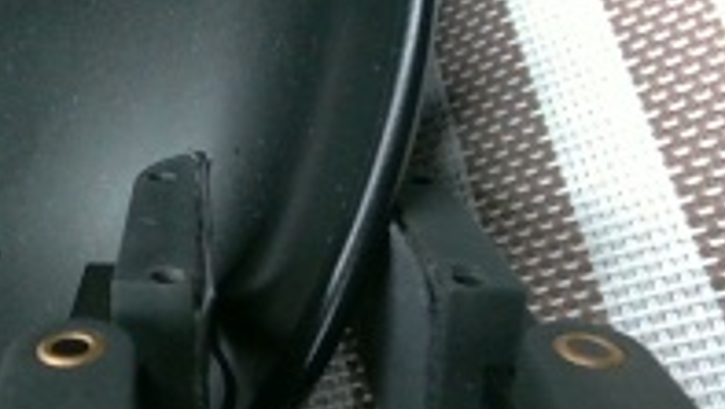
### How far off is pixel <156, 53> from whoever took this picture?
Looks like 0.162 m.

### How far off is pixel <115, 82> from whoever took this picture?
Looks like 0.166 m.

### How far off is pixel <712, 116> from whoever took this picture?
Looks like 0.119 m.

